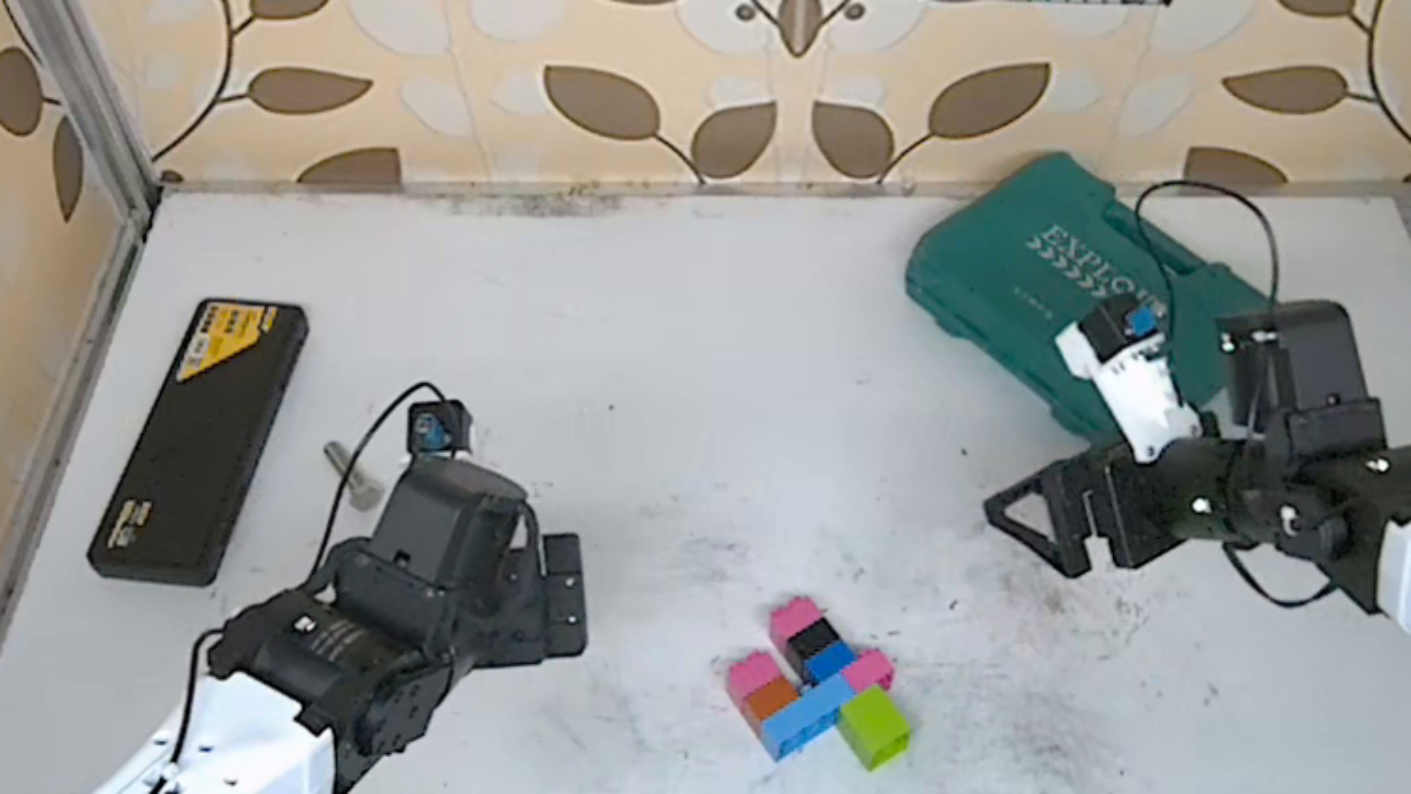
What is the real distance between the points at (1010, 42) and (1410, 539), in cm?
63.8
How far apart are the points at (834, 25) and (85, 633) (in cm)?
72.8
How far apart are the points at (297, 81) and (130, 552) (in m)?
0.422
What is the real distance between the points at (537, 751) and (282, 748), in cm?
38.6
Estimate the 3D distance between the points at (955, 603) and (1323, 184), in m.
0.575
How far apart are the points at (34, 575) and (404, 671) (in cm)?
54.9
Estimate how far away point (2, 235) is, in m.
1.059
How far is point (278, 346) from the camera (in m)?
1.097
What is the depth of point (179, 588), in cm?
98.4
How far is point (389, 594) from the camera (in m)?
0.631
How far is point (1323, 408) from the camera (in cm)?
68.2
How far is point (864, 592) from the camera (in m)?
0.983
